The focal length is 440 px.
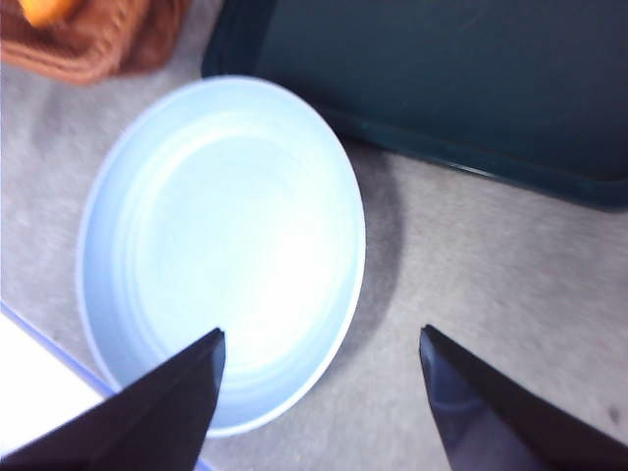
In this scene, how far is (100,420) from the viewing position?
75mm

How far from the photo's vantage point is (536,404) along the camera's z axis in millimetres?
80

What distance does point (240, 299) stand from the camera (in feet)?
0.86

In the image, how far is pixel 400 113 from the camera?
9.18 inches

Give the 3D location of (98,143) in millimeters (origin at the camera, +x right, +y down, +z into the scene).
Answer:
(-170, -69, 338)

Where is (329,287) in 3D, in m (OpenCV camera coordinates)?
(0.004, 0.029, 0.240)

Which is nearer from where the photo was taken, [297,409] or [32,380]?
[297,409]

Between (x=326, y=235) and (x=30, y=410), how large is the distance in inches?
10.59

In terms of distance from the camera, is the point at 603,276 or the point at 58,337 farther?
the point at 58,337

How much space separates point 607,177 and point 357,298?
0.12m

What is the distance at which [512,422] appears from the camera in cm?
7.4

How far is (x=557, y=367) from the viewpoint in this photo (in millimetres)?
190

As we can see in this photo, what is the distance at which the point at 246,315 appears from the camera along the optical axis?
0.854 feet

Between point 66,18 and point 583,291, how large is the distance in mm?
417

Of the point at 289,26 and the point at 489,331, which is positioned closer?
the point at 489,331

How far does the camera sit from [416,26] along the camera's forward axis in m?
0.24

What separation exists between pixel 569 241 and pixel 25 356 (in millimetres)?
378

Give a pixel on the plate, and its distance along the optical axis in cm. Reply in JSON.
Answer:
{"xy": [227, 246], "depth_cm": 27.4}
